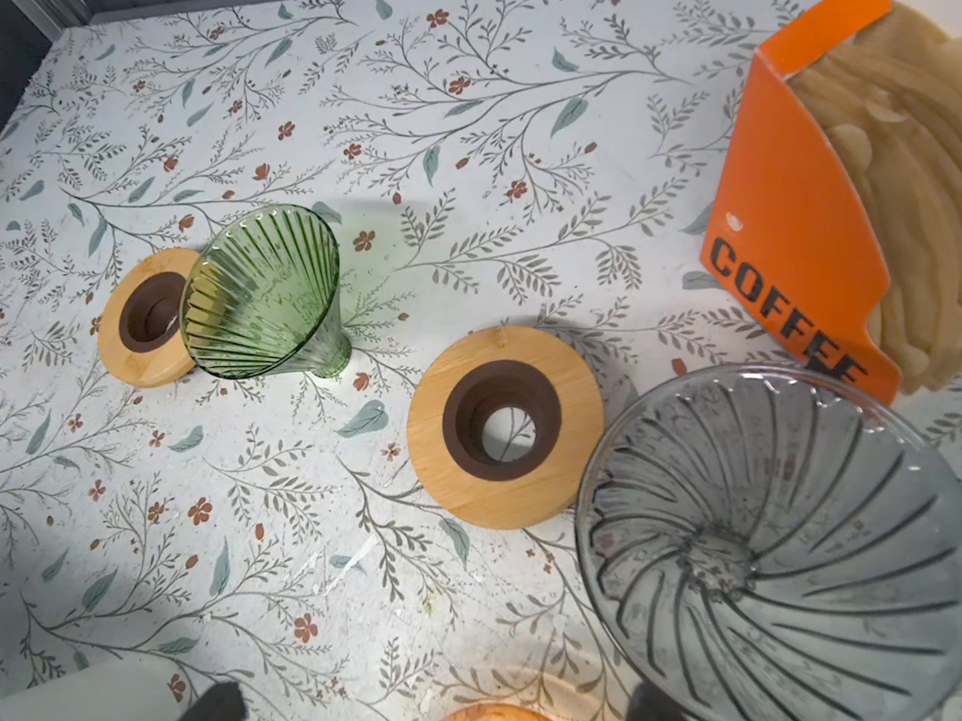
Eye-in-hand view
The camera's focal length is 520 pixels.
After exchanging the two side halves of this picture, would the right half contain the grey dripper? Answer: no
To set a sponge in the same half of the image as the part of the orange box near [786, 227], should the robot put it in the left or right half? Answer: right
